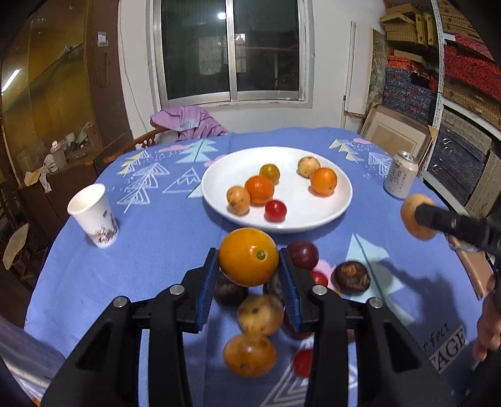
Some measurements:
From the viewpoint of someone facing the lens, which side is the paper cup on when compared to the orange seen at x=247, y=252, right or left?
right
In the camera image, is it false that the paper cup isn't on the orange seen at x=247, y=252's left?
yes
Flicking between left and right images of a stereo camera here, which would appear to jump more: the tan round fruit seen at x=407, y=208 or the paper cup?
the tan round fruit
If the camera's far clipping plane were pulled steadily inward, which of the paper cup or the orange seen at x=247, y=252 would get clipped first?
the paper cup
